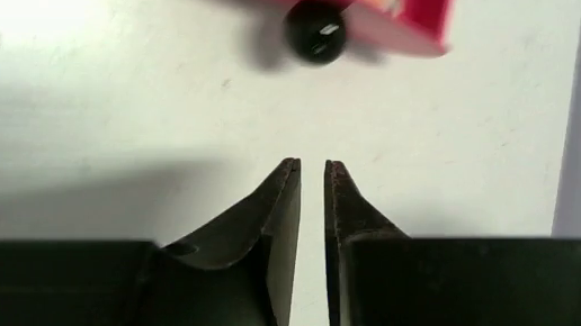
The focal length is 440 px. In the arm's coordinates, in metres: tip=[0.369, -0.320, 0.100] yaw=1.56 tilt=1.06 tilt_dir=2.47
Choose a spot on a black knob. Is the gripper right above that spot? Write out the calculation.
Black knob: pixel (315, 25)
Spot straight below the gripper: (190, 141)
Error right in the picture ≈ 0.035 m
Error up in the picture ≈ 0.051 m
Picture right, in the arm's axes = (cos(yaw), sin(yaw)) = (cos(1.56), sin(1.56)) = (0.011, 1.000)
Picture up, in the arm's axes = (-sin(yaw), cos(yaw)) = (-1.000, 0.011)
Move = error right × picture right + error up × picture up = 0.035 × (0.011, 1.000) + 0.051 × (-1.000, 0.011) = (-0.051, 0.036) m
New position = tip + move = (0.369, -0.320) + (-0.051, 0.036) = (0.318, -0.284) m
Distance to move = √((-0.051)² + 0.036²) = 0.062 m
Lined up (within 0.02 m)? 0.062 ≥ 0.02, so no
